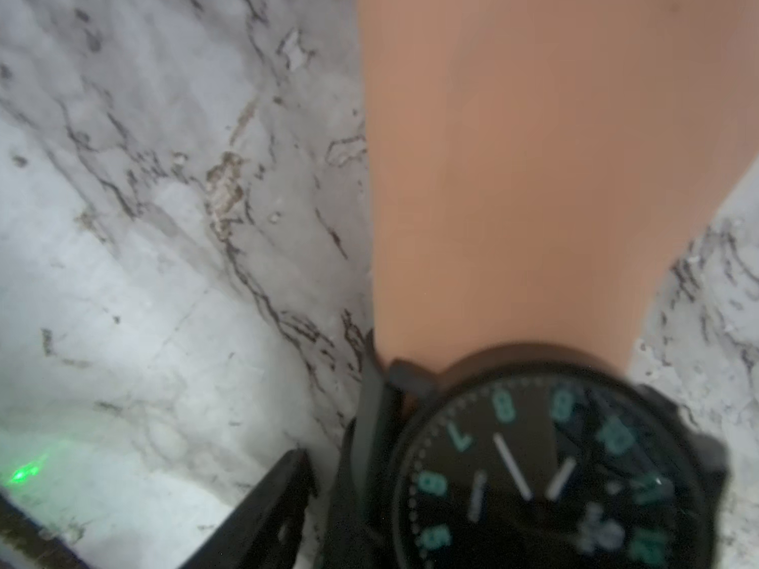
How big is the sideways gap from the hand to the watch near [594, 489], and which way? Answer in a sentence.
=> The side offset from the fingertips to the watch near [594, 489] works out to 25 mm right.
